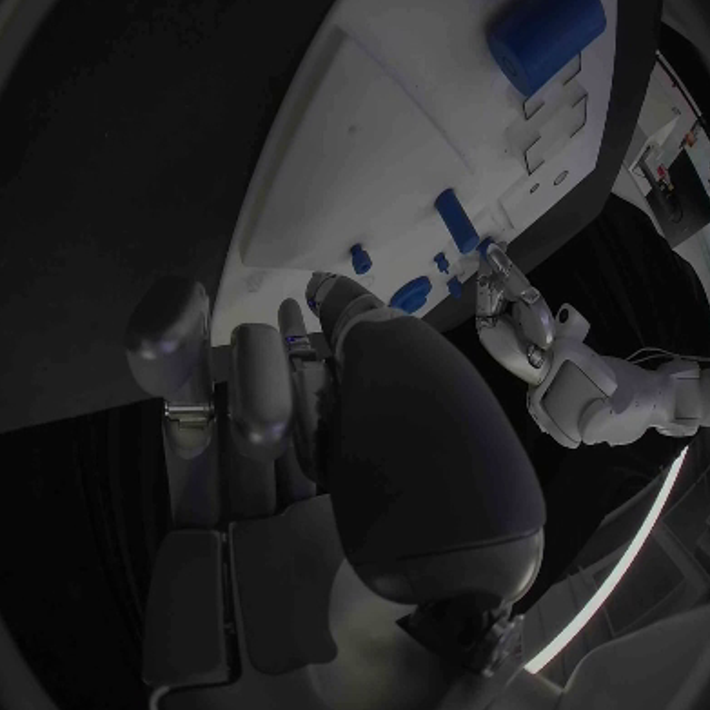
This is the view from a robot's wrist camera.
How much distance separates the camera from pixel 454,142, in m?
About 0.131 metres from the camera.
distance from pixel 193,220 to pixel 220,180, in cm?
It comes to 2.5 centimetres.
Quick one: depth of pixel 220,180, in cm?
Maybe 9.8 centimetres.
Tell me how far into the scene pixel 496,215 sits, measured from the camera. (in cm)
Somewhere near 23.9 centimetres.
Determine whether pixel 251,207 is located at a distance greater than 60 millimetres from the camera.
yes
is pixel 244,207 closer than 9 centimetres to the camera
no
